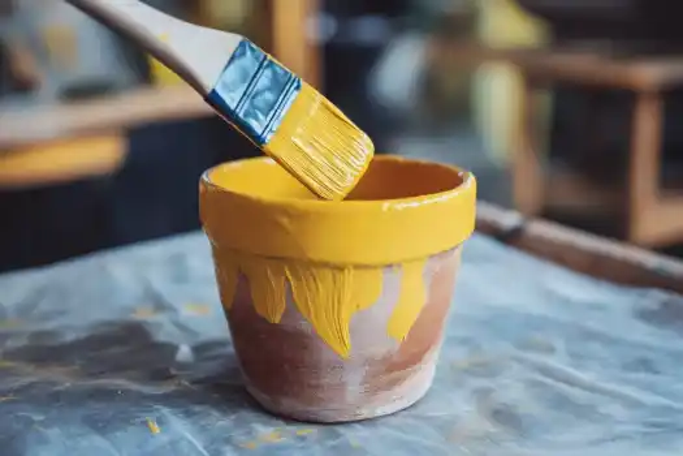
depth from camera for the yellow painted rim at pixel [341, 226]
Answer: 58.1 centimetres from the camera.
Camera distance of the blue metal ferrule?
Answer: 59.2 centimetres from the camera.
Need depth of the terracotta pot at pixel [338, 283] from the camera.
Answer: Estimated at 59.2 centimetres.
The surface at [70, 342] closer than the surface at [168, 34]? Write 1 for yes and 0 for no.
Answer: 0
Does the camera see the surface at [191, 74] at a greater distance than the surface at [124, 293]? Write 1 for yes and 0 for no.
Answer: 0
